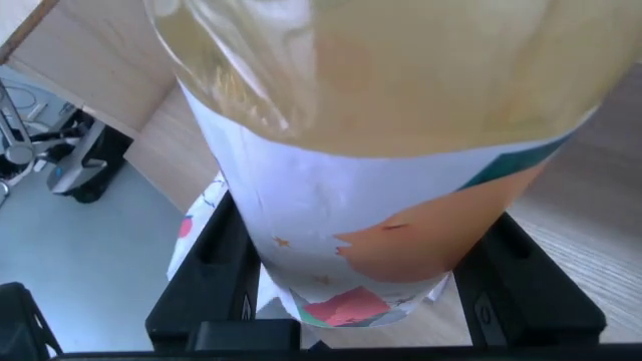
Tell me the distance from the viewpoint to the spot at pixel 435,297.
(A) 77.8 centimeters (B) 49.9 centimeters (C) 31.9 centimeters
C
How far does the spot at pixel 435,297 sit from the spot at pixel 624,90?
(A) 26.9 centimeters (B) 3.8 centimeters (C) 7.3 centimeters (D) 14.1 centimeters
A
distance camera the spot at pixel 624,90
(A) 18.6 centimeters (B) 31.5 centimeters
B
